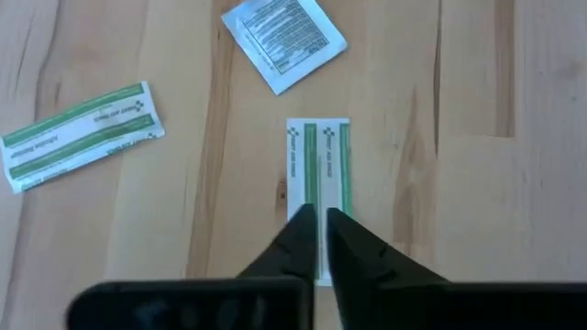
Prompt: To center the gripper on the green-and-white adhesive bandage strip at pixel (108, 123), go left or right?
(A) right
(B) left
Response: (B)

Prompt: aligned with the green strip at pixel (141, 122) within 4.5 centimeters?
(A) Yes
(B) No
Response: (B)

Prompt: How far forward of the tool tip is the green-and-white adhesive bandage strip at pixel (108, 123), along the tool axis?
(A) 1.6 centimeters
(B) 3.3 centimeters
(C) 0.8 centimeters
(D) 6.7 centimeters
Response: (D)

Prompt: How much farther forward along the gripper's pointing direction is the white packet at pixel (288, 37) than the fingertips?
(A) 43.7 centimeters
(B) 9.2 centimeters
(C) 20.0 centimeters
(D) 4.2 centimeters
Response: (B)

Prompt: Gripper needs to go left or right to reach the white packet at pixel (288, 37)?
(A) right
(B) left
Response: (B)

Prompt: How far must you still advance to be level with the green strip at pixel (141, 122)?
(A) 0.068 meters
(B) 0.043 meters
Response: (A)

